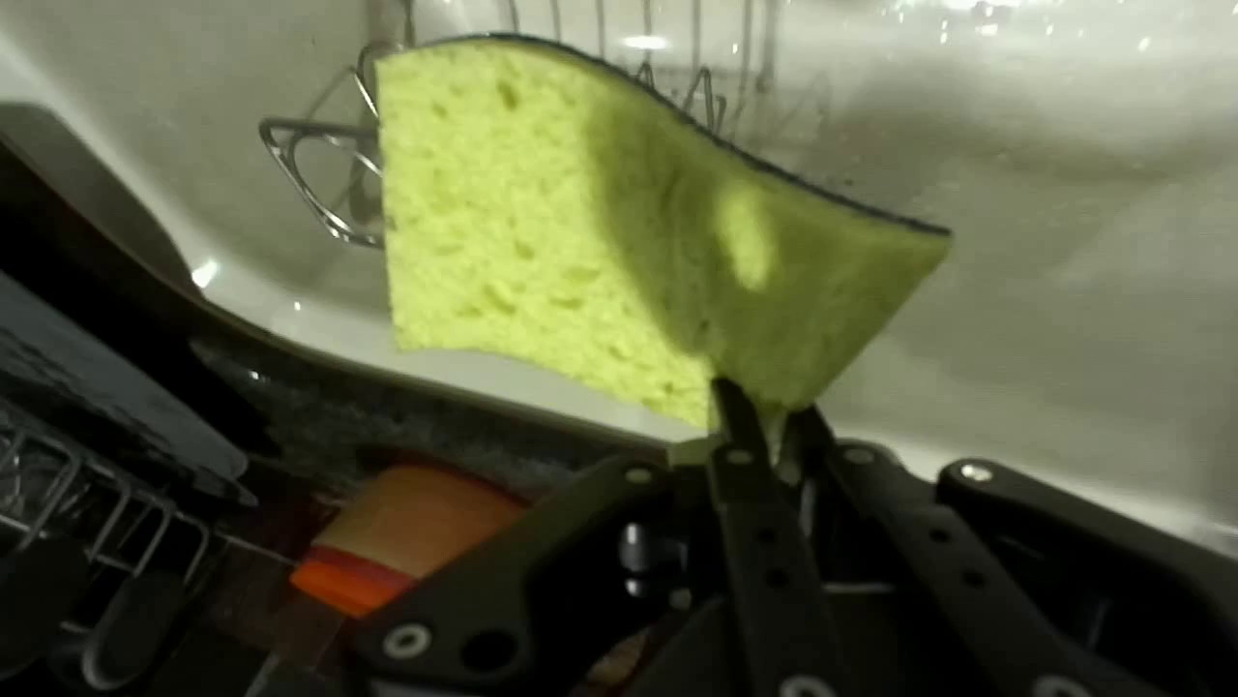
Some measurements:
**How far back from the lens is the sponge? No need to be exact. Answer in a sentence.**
I'd estimate 16 cm.

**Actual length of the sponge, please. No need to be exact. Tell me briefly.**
Around 12 cm, longest side.

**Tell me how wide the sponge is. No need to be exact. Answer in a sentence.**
That'd be about 7 cm.

